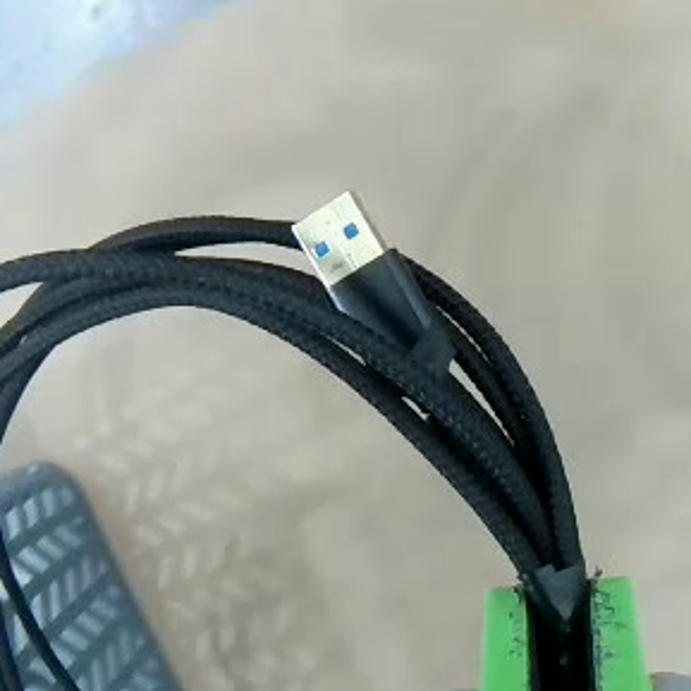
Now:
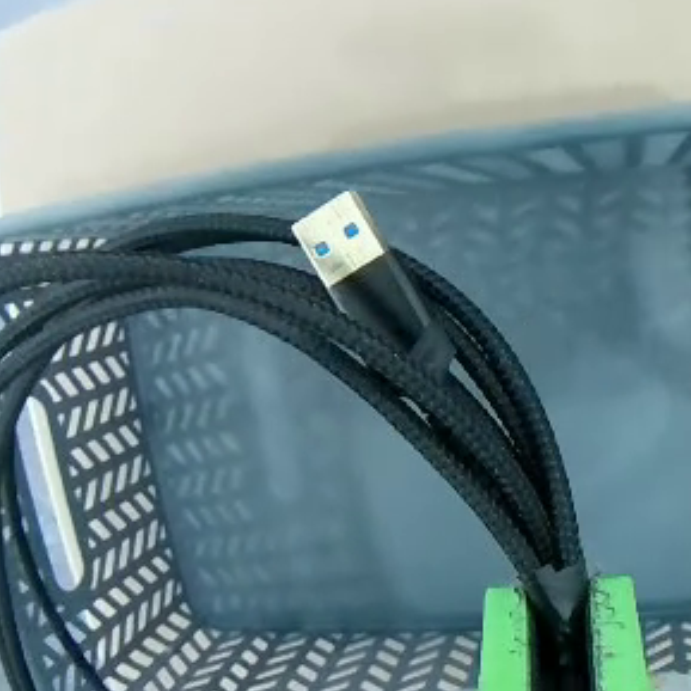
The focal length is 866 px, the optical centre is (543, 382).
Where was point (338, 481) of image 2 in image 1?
out of view
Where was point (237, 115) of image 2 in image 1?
out of view
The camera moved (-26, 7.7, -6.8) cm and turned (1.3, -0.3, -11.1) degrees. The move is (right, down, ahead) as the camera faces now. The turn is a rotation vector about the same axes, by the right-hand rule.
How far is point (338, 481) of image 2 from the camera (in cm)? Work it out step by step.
In image 1: out of view, so can't triangulate
Depth: about 40.5 cm
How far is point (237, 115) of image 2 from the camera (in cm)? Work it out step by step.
In image 1: out of view, so can't triangulate
Depth: about 38.1 cm
